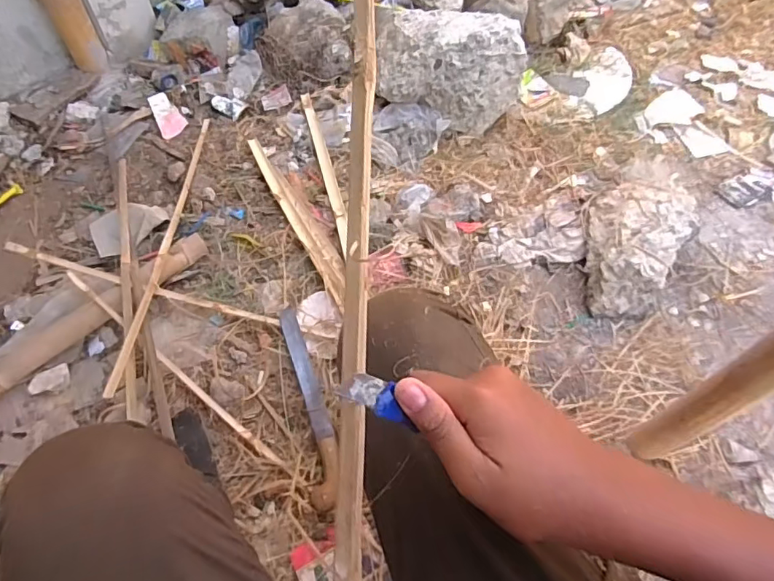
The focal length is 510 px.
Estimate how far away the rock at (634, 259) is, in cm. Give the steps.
Endpoints: (640, 182), (640, 317)
Real size ≈ 25.1 cm
Size in the image = 317 − 182 = 135 px
Depth = focal length × real size ÷ size in the image = 510 × 25.1 ÷ 135 = 94.8 cm
